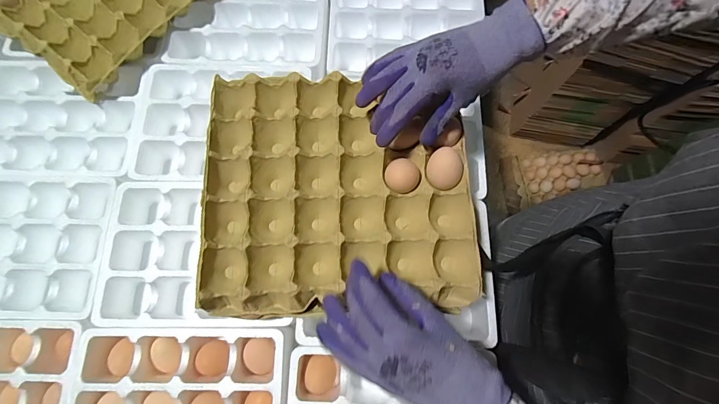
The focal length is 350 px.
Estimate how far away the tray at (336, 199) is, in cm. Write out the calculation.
Edges: (201, 199), (473, 199)
Real size ≈ 31.5 cm
Apparent size = 473 - 201 = 272 px
Depth = focal length · real size / apparent size = 350 · 31.5 / 272 = 40.5 cm
